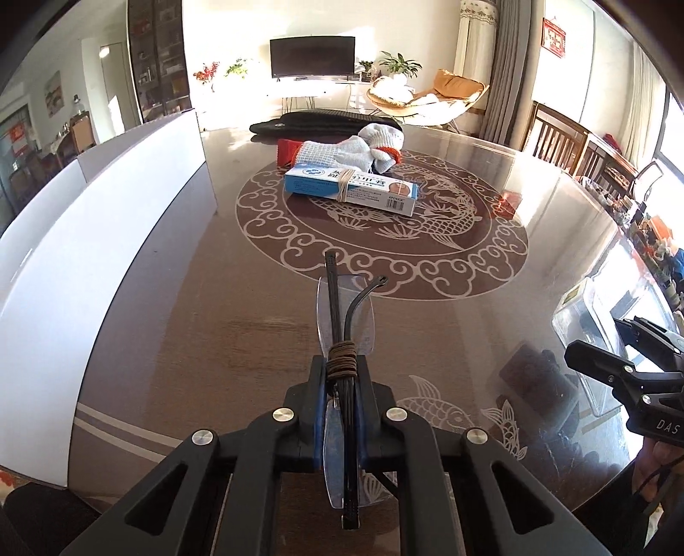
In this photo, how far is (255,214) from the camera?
0.842 ft

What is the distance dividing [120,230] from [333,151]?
0.26 meters

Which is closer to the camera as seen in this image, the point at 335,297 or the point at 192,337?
the point at 335,297

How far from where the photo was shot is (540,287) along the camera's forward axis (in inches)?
8.10

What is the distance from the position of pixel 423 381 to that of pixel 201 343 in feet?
0.49

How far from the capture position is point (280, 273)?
206mm

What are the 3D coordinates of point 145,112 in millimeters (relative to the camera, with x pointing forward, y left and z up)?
(2014, 2364, 2304)

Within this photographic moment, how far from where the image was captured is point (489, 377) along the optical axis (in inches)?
5.99

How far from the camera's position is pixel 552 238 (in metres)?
0.26

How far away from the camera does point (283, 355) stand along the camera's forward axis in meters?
0.16

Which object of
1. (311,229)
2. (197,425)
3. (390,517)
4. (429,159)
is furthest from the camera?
(429,159)

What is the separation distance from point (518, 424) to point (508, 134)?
9.027ft

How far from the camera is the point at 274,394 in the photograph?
0.15m

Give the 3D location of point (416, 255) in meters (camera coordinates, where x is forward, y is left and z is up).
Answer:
(0.223, -0.072, 0.037)

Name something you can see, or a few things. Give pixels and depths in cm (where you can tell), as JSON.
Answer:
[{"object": "black mat", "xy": [325, 121], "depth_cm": 41.5}, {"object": "brown patterned table", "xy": [428, 299], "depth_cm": 19.3}, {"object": "white container", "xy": [107, 240]}, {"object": "rubber band", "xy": [345, 185]}]

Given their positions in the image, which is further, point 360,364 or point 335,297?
point 335,297

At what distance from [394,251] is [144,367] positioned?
0.22 m

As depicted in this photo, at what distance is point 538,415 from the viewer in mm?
131
